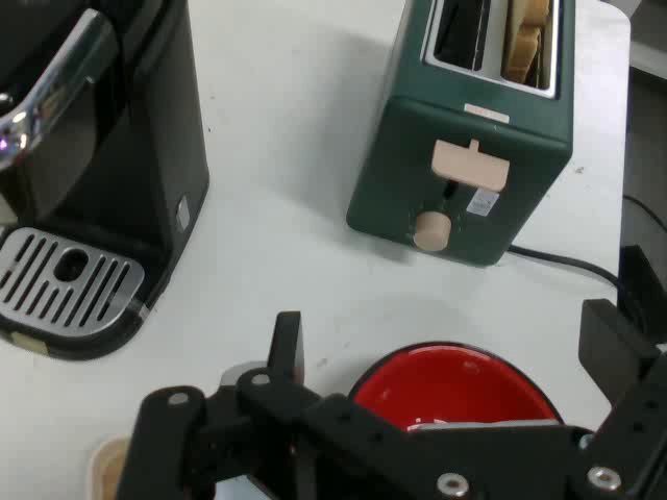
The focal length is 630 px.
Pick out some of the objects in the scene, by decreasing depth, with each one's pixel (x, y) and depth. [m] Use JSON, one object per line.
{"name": "red bowl", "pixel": [413, 386], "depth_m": 0.445}
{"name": "bread slice", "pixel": [526, 19], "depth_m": 0.421}
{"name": "bread slice", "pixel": [105, 469], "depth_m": 0.408}
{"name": "green toaster", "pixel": [462, 152], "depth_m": 0.408}
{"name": "black coffee machine", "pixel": [104, 172], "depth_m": 0.404}

